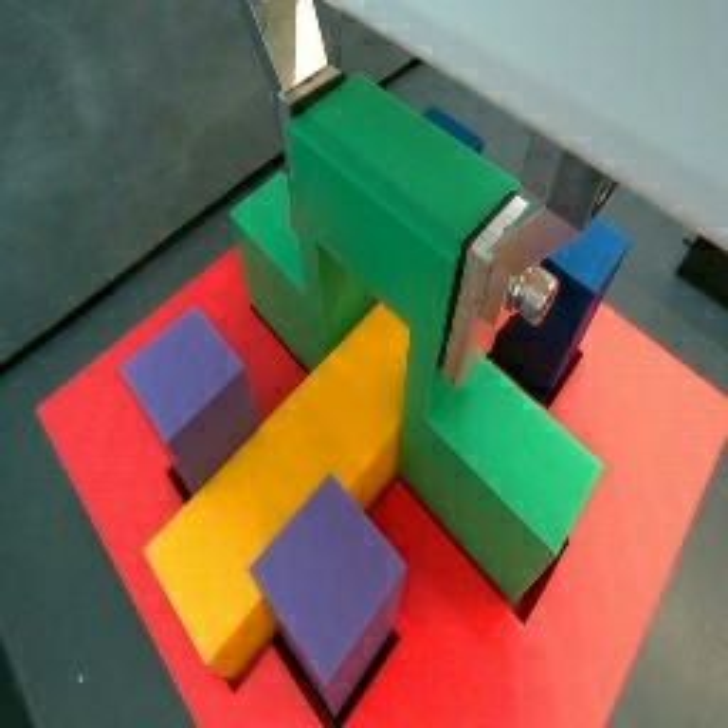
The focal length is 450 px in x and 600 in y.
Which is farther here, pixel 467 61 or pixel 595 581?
pixel 595 581

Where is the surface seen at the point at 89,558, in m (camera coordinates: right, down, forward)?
(-0.136, 0.074, 0.226)

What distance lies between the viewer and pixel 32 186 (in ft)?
0.912

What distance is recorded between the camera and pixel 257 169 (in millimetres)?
356

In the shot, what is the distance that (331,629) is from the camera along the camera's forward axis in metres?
0.111

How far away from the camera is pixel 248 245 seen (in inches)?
7.81

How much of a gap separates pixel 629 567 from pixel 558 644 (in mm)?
39

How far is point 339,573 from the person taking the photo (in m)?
0.117

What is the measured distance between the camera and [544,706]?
15.0 centimetres

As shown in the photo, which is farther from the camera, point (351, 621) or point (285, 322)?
point (285, 322)

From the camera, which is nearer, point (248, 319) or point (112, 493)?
point (112, 493)

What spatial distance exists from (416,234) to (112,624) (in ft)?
0.666

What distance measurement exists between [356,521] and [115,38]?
31.0cm

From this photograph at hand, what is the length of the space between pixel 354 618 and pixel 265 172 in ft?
1.030

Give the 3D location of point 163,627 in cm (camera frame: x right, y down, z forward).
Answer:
(-6.9, 7.0, 16.0)

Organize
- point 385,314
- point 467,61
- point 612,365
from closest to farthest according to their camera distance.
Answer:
point 467,61, point 385,314, point 612,365

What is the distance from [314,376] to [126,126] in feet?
0.753

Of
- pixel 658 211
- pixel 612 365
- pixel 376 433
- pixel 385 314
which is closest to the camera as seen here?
pixel 376 433

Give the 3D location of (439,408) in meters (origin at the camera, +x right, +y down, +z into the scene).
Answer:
(0.029, 0.011, 0.154)

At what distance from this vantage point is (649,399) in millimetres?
204

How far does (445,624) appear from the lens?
0.162 meters

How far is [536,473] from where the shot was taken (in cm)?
14.3

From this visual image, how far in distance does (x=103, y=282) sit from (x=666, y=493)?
33.4 centimetres
